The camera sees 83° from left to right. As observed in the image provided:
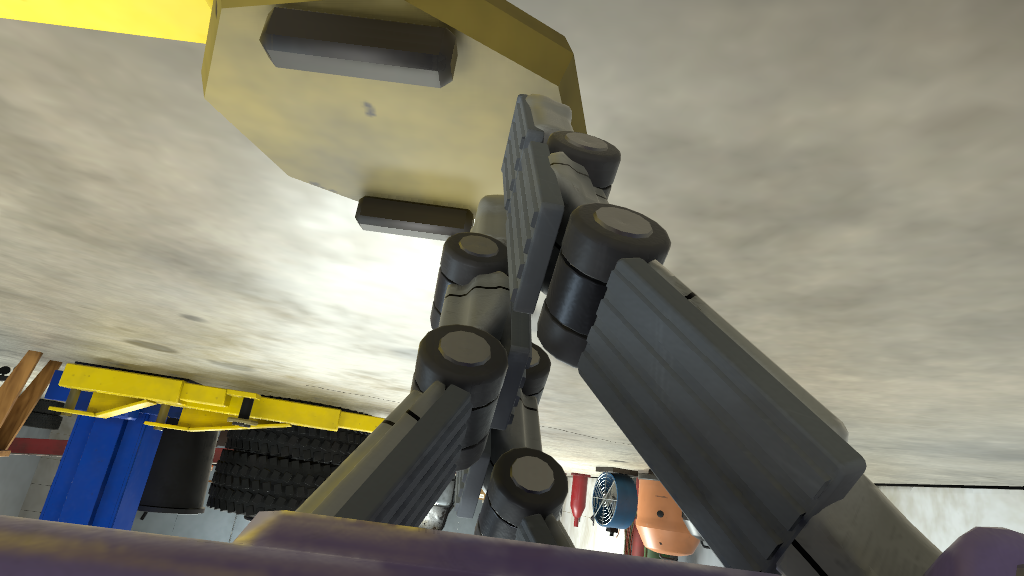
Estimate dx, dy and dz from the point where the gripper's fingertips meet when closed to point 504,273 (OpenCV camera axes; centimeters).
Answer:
(0.0, 0.5, -2.8)

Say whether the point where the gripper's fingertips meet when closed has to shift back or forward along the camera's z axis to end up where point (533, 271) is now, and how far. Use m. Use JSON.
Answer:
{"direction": "back", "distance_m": 0.056}

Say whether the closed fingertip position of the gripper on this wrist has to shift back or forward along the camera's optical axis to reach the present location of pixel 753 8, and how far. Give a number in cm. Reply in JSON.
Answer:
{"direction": "forward", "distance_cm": 21.1}

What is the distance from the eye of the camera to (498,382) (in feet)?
0.303

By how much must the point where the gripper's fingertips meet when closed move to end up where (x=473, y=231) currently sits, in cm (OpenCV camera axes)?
(-0.7, -0.6, -0.5)

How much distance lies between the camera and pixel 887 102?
41.8cm

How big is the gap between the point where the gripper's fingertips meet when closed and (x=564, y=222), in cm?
5.3

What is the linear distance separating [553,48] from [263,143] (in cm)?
12.1

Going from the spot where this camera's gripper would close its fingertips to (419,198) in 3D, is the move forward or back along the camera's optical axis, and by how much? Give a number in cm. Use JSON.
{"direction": "forward", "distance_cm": 9.9}

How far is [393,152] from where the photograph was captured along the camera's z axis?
8.39 inches

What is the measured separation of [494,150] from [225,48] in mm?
88

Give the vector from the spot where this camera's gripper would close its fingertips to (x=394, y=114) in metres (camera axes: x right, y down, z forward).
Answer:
(-0.037, -0.049, 0.043)

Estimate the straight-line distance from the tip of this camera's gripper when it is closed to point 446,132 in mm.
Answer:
70

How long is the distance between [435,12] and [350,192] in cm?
11.7

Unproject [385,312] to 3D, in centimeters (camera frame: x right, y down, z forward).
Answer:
(-25.6, 5.0, 117.0)

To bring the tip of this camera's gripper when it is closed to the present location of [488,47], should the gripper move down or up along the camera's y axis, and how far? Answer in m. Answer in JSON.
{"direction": "up", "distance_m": 0.057}

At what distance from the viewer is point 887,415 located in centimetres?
144.7

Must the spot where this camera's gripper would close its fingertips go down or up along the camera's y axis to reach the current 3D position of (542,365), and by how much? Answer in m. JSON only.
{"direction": "down", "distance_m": 0.027}

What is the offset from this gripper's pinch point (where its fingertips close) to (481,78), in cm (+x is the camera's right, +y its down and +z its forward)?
(-0.7, -5.3, 2.1)

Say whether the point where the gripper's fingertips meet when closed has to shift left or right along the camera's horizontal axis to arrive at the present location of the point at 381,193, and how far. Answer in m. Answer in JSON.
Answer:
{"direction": "left", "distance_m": 0.054}
